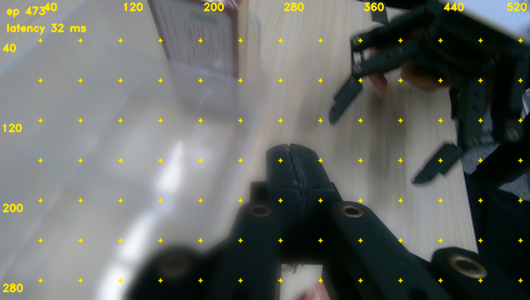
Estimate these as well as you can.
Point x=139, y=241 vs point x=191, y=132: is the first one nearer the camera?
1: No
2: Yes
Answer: 2: Yes
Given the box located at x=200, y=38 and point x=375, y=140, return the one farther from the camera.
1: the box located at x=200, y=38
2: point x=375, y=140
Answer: 2: point x=375, y=140
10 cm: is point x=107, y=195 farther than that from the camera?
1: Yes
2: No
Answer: 1: Yes
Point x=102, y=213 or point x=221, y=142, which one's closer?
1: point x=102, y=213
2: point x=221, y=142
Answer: 1: point x=102, y=213
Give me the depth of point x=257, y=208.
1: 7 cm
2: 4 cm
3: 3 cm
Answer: 1: 7 cm
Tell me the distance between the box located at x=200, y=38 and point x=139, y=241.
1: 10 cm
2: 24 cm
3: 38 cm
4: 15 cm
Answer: 4: 15 cm
